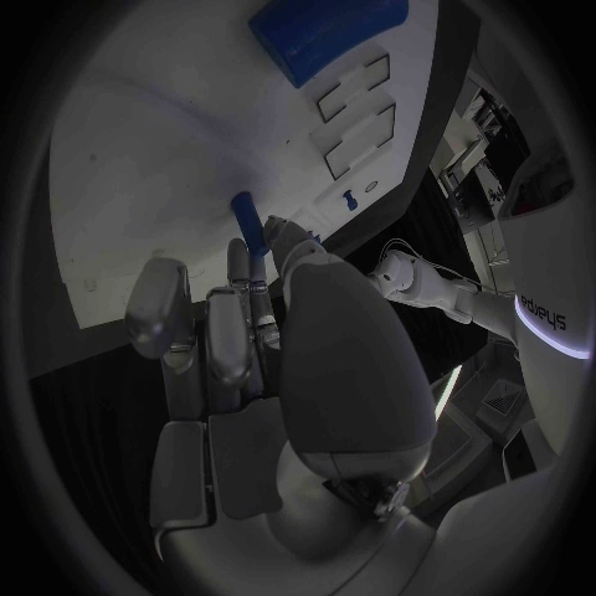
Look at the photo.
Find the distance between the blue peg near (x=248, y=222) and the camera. ~4.2in.
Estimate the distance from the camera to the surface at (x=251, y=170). ~3.8in.
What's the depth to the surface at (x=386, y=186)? ~9.8in.
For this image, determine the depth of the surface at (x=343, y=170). ~5.2in.
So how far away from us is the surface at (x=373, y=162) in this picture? ~6.2in.
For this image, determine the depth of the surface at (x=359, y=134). ~3.9in.
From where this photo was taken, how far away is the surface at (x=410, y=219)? ~39.8in.
